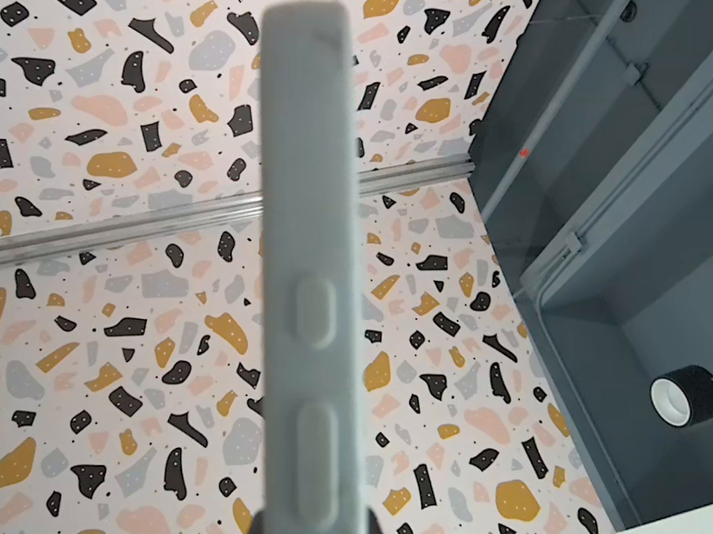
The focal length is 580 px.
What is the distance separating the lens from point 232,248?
0.91 m

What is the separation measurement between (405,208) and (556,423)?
39.1 cm

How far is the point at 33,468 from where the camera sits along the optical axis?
0.72 m

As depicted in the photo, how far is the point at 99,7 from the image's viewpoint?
1.864 feet

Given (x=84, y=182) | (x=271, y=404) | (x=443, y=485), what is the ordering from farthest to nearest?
(x=443, y=485) → (x=84, y=182) → (x=271, y=404)

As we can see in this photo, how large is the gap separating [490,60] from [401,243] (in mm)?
307

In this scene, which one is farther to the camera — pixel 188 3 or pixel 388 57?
pixel 388 57

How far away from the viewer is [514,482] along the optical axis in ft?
2.94

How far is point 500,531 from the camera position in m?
0.86

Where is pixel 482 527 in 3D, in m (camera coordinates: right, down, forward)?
(0.166, 0.326, 0.852)

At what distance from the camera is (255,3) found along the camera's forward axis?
0.64 metres

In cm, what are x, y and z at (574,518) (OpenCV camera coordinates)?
(30.3, 32.9, 89.9)

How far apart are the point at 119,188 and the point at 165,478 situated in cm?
37.1

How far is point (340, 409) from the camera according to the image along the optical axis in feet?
0.21

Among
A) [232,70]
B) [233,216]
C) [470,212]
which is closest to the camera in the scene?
[232,70]

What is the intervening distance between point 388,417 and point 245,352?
0.735 feet

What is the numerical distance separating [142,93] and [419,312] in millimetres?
524

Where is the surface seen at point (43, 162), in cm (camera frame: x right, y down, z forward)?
(-40.3, -12.6, 71.0)

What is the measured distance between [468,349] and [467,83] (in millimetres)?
390

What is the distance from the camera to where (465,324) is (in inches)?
38.32

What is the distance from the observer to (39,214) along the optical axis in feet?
2.57

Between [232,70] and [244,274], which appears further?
[244,274]

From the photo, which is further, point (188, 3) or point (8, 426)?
point (8, 426)
